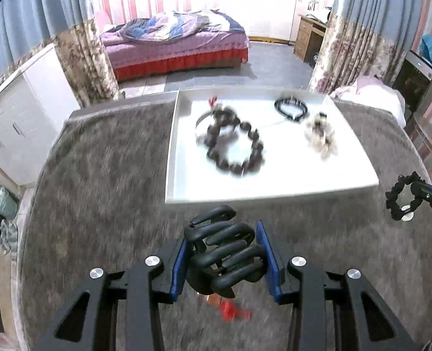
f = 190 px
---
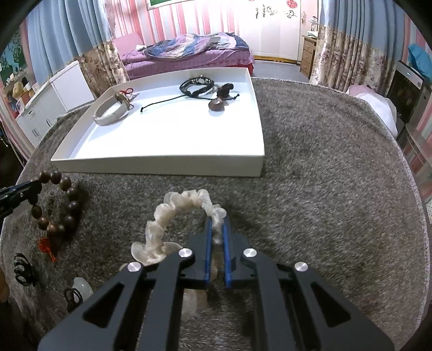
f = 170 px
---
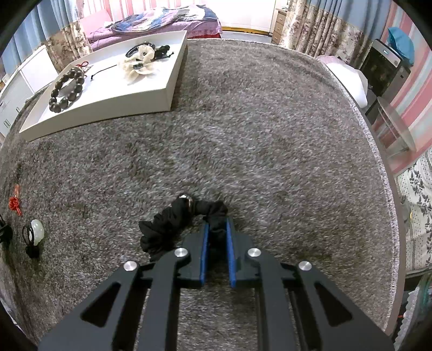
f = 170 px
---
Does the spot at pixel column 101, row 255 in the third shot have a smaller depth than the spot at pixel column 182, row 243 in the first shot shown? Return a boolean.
false
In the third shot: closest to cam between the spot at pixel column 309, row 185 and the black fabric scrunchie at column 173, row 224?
the black fabric scrunchie at column 173, row 224
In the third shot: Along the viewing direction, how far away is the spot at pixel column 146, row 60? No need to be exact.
20 centimeters
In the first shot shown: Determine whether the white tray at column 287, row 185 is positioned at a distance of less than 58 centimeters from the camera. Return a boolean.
true
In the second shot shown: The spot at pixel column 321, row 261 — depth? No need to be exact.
11 centimeters
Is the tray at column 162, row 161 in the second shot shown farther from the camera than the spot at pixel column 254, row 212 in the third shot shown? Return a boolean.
true
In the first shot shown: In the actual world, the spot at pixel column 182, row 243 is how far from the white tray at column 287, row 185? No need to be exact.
22 centimeters
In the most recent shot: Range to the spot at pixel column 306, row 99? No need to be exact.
21 centimeters
